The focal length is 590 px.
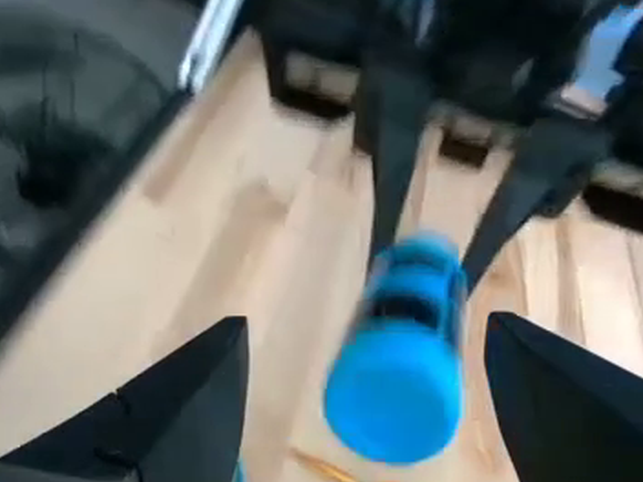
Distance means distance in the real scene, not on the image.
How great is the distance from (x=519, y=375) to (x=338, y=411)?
60mm

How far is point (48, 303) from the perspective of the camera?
296 mm

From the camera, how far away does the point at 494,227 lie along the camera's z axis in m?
0.216

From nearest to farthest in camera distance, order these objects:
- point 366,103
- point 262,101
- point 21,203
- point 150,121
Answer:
point 366,103, point 150,121, point 262,101, point 21,203

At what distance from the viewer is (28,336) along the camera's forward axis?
0.281 meters

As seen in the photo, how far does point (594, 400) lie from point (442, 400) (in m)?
0.066

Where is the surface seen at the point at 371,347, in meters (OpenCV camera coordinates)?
(0.011, 0.024, 0.137)

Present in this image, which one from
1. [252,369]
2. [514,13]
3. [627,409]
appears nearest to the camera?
[627,409]

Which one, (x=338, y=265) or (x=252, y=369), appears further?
(x=338, y=265)

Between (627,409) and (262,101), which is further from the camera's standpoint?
(262,101)

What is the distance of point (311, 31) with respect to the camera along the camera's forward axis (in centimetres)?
23.0

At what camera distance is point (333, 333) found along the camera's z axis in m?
0.340

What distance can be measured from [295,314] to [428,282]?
17.9 cm

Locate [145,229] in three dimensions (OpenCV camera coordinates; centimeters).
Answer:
(-10.2, -0.7, 34.6)

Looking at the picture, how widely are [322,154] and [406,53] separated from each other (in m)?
0.220

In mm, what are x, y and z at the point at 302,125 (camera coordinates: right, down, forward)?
(-15, -90, 464)

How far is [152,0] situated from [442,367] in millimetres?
488

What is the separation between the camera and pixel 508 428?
0.096m

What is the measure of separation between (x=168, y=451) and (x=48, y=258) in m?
0.276

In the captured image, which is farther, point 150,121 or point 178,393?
point 150,121

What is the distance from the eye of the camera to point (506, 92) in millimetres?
228

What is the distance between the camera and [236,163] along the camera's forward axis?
16.13 inches

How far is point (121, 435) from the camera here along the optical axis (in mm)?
64
